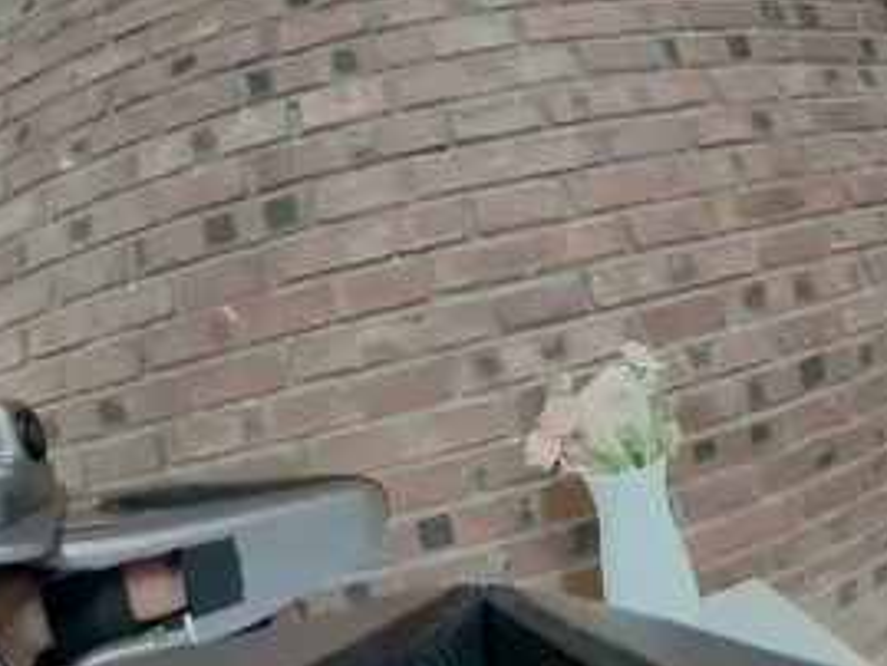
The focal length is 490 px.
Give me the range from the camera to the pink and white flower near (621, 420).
The z-distance from the camera to the pink and white flower near (621, 420) is 40.5 cm.
